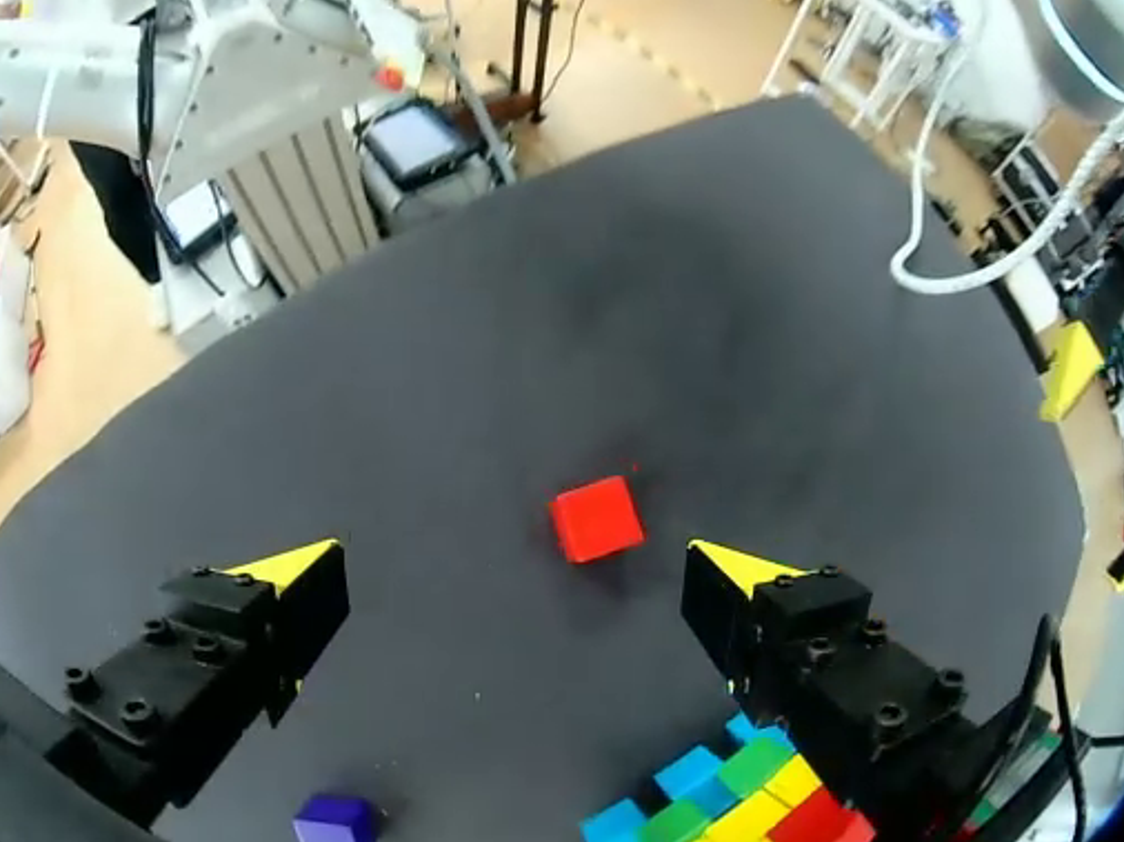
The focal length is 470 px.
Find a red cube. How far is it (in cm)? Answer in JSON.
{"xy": [594, 516], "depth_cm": 19.0}
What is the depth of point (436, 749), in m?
0.171
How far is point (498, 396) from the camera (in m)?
0.239
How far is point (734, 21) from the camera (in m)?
1.980
